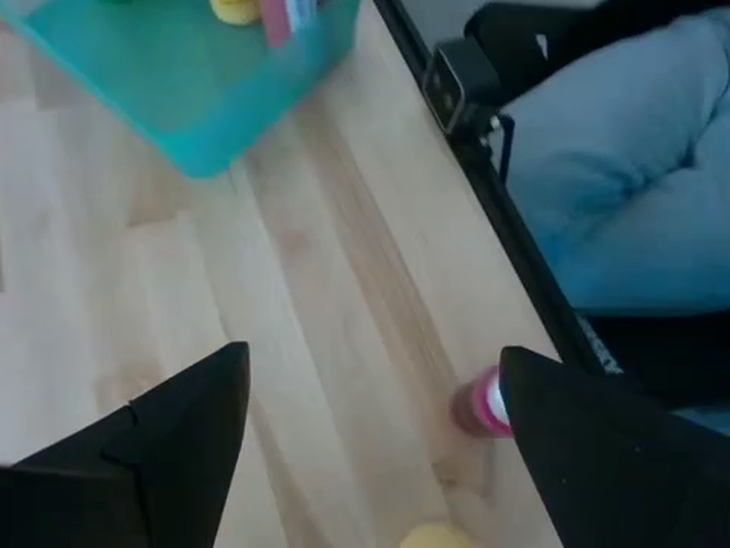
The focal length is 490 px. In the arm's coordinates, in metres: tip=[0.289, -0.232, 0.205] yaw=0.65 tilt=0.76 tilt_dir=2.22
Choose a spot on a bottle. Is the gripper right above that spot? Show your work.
Bottle: at (481, 417)
Spot straight below the gripper: (348, 445)
Offset right in the image ~ 0.058 m
Offset up in the image ~ 0.006 m
Image right, in the arm's axes = (cos(yaw), sin(yaw)) = (cos(0.65), sin(0.65)) = (0.796, 0.605)
Image up, in the arm's axes = (-sin(yaw), cos(yaw)) = (-0.605, 0.796)
Move = offset right * image right + offset up * image up = 0.058 * (0.796, 0.605) + 0.006 * (-0.605, 0.796) = (0.043, 0.040) m
Goal = tip + move = (0.289, -0.232) + (0.043, 0.040) = (0.332, -0.192) m
Length of the move = sqrt(0.043**2 + 0.040**2) = 0.059 m
Lined up (within 0.02 m)? 0.059 >= 0.02, so no
